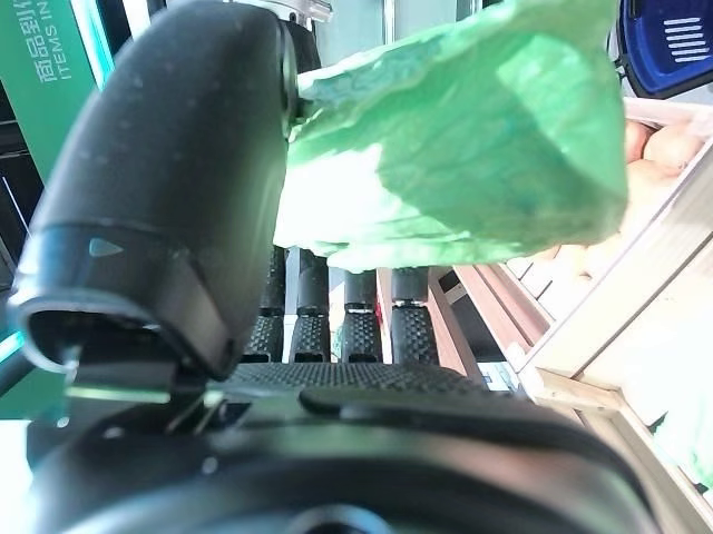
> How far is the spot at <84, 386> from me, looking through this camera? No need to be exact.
5 cm or so.
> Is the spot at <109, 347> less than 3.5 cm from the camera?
No.
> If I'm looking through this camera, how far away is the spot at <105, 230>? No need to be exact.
The spot at <105, 230> sits about 4 cm away.
